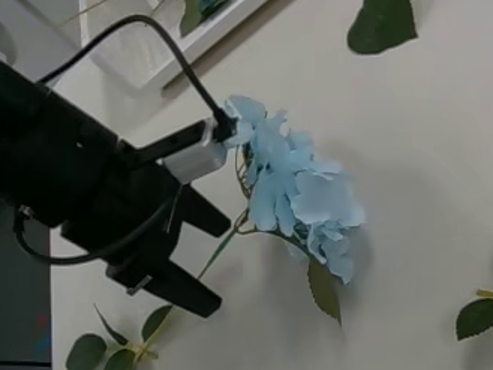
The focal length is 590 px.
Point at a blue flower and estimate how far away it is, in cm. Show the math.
Location: (285, 183)
Endpoints: (257, 226), (318, 156)
Apparent size = √((318 - 257)² + (226 - 156)²) = 93 px
Actual size ≈ 7.3 cm
Depth = focal length · actual size / apparent size = 590 · 7.3 / 93 = 46.3 cm
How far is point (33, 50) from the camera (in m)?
2.543
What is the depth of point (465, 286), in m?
0.429
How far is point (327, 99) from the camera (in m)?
0.641
